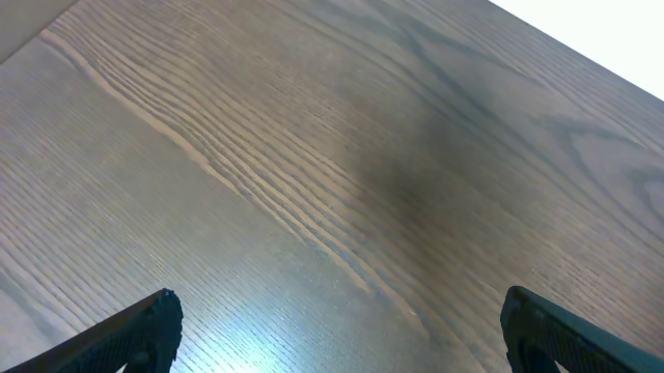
Find the depth of the spot at x=58, y=242. Report lengths in meters. Roughly is fine. Just the number. -> 0.31
Please determine how far apart the spot at x=363, y=173 and the spot at x=481, y=197 are. Report lengths in meters. Roughly is fine. Just the number. -> 0.12
What's the distance to the spot at x=45, y=241 from the camera position? Report lengths in meters. Roughly is fine. Just the number. -> 0.31
Report the depth value at the spot at x=529, y=96. Report lengths in meters. Roughly is fine. Just the number. -> 0.36
